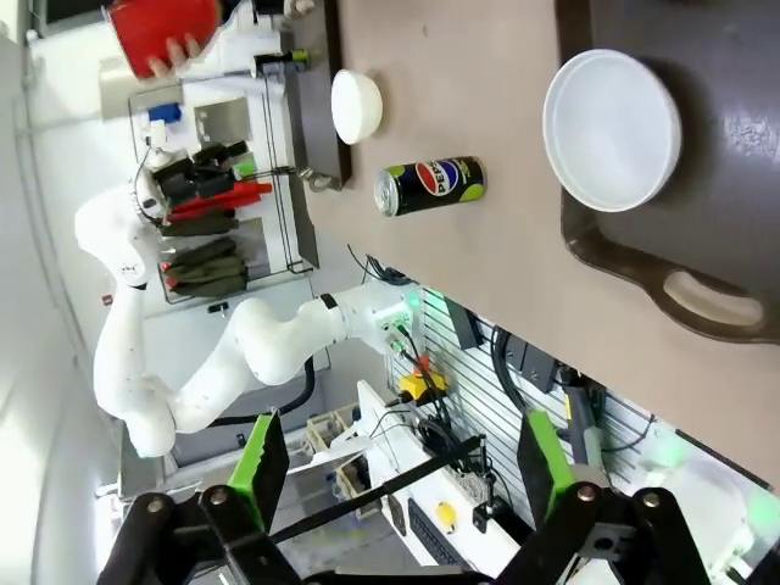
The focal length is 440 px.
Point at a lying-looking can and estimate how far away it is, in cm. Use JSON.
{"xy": [412, 188], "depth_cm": 43.6}
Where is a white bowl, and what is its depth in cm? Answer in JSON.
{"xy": [613, 133], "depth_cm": 30.3}
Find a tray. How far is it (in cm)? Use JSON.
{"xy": [711, 228], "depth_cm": 25.8}
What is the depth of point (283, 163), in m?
3.736
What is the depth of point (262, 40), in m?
3.108
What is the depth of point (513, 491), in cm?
84.1
